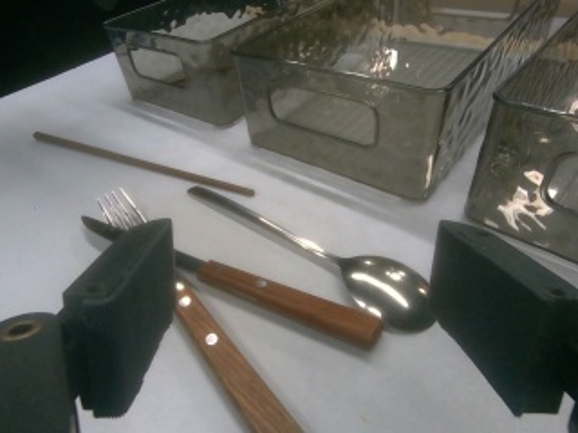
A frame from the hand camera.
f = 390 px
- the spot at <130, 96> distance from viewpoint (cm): 41.8
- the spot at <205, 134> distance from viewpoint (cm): 34.3
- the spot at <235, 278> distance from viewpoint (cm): 20.4
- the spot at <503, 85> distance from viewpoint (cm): 19.2
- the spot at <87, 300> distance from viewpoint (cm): 6.1
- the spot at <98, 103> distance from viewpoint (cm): 41.4
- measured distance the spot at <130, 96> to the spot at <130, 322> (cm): 40.6
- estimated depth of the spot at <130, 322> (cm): 7.0
